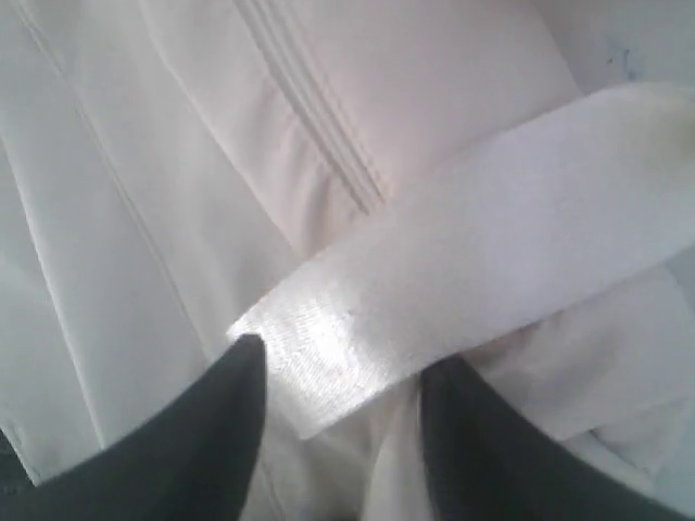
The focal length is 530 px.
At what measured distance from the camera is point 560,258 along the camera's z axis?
111 mm

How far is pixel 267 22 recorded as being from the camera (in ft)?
0.48

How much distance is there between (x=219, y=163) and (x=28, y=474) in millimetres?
261

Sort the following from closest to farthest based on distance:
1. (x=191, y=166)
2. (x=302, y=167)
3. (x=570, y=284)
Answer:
1. (x=570, y=284)
2. (x=302, y=167)
3. (x=191, y=166)

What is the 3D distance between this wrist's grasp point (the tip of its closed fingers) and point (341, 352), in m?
0.007

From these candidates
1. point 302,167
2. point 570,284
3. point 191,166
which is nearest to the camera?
point 570,284

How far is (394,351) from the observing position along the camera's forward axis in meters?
0.12

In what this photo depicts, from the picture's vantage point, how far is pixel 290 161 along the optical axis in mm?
151

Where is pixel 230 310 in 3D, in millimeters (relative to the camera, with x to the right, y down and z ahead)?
(-40, 25, 186)

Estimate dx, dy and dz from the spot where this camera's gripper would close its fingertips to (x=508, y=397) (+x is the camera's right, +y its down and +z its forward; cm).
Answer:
(3.7, 0.4, 0.2)

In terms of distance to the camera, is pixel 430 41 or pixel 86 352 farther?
pixel 86 352

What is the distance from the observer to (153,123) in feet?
0.65

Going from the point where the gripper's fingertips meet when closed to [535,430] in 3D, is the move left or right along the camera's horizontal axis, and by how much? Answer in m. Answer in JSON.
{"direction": "right", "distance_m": 0.030}

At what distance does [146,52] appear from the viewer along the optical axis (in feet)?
0.62

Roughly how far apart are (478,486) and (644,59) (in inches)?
4.53

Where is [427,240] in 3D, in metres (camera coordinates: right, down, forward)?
(0.018, 0.000, 0.116)

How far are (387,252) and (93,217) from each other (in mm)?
147

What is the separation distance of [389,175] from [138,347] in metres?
0.13

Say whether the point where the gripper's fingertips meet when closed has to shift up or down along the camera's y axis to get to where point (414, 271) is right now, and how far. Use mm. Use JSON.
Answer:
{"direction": "up", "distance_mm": 25}

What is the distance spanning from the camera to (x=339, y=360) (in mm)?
125

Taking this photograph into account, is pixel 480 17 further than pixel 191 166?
No

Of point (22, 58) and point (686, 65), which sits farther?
point (22, 58)

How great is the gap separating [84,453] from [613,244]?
0.30 metres

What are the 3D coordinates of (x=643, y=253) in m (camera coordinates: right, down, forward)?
(0.061, 0.003, 0.111)

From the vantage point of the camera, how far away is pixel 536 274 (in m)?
0.11

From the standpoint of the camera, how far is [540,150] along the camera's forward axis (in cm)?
11.3

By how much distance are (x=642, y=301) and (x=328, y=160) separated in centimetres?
8.2
